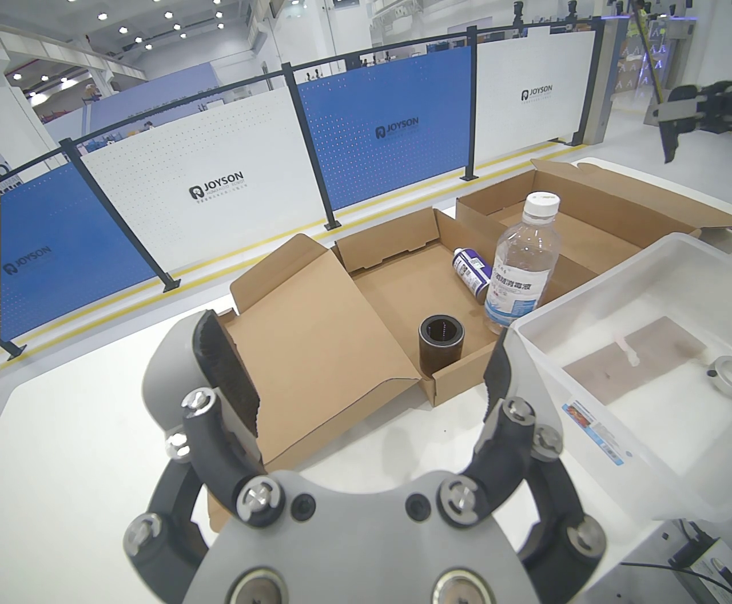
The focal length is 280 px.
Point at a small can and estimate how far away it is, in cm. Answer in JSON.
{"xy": [469, 265], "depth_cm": 42.5}
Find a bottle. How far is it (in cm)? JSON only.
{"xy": [527, 252], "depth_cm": 28.1}
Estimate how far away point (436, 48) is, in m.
2.038
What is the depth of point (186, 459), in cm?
7.7
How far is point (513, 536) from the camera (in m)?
0.227
